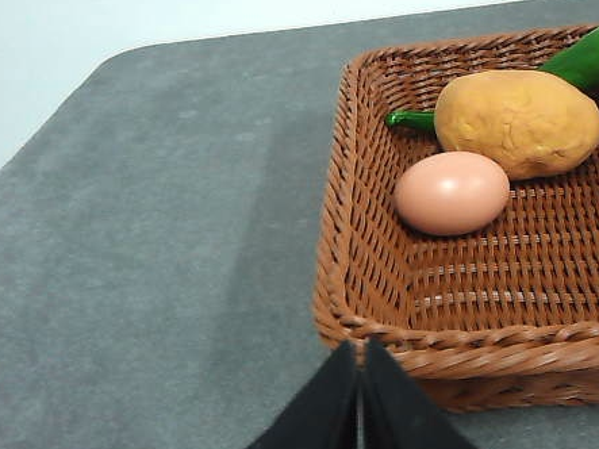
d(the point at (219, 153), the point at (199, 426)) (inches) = 10
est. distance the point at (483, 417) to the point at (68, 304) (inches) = 9
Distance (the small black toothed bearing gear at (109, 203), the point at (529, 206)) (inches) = not in the image
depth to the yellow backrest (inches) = no yellow backrest in view
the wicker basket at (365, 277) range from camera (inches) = 10
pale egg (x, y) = (450, 192)
